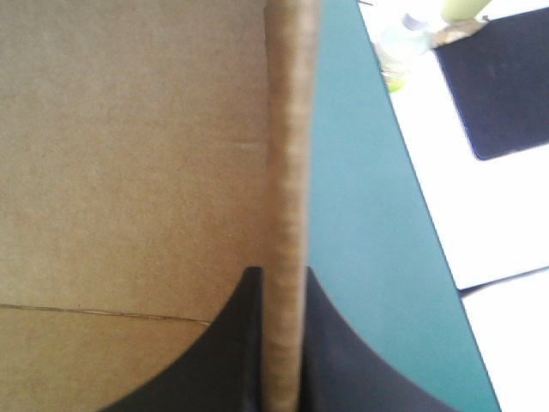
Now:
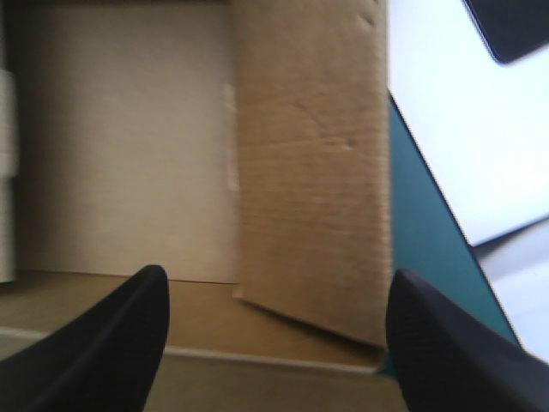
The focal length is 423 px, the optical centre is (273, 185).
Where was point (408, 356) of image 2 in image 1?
on the gripper
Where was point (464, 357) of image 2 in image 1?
on the gripper
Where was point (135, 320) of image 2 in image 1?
on the gripper
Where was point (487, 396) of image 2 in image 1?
on the gripper
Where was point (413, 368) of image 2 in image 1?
on the gripper
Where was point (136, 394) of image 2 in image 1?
on the gripper
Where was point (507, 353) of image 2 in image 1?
on the gripper
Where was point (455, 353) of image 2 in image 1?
on the gripper
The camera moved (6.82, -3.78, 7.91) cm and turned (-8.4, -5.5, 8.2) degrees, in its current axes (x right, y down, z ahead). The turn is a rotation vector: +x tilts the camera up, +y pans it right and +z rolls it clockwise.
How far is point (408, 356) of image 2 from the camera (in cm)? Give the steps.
In image 1: it moves with the camera, so can't triangulate
Depth by eye: about 10.5 cm
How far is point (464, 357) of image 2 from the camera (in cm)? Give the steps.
In image 1: it moves with the camera, so can't triangulate
Depth by eye: about 7.8 cm
